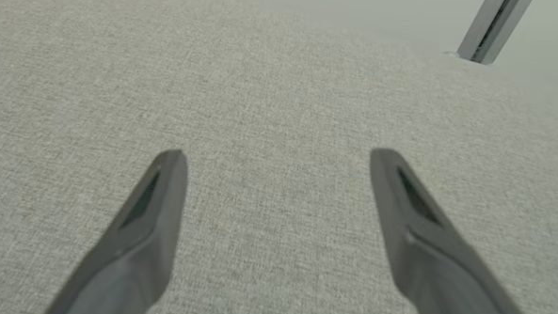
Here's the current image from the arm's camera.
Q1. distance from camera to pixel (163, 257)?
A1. 8.6 centimeters

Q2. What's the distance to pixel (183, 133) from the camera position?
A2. 24.1 centimeters

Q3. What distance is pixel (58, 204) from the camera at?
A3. 19.2 centimeters

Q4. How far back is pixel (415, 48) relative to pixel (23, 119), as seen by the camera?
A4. 20.2 centimeters

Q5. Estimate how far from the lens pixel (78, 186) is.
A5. 20.1 centimeters

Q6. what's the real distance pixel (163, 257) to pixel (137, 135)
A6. 15.8 centimeters

